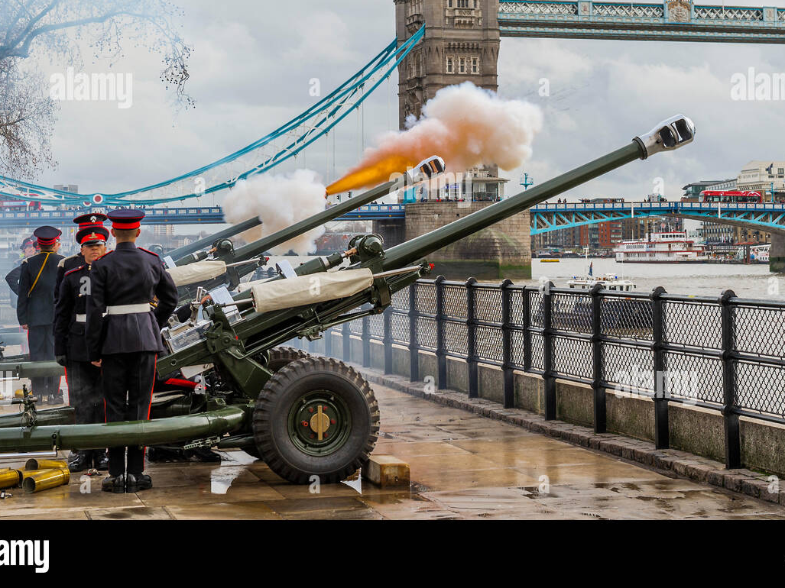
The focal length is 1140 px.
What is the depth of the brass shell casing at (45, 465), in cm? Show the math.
Opposite edges: (24, 465), (67, 463)
Actual size: about 26.7 cm
Size in the image = sqrt((67 - 24)^2 + (465 - 463)^2) = 43 px
Depth = focal length * actual size / size in the image = 1140 * 26.7 / 43 = 707.9 cm
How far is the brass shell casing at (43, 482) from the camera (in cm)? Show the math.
Opposite edges: (22, 484), (70, 474)
Actual size: about 29.4 cm
Size in the image = sqrt((70 - 22)^2 + (484 - 474)^2) = 49 px
Depth = focal length * actual size / size in the image = 1140 * 29.4 / 49 = 684.0 cm
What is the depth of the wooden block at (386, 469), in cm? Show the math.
Opposite edges: (362, 472), (410, 472)
Actual size: about 29.6 cm
Size in the image = 410 - 362 = 48 px
Depth = focal length * actual size / size in the image = 1140 * 29.6 / 48 = 703.0 cm
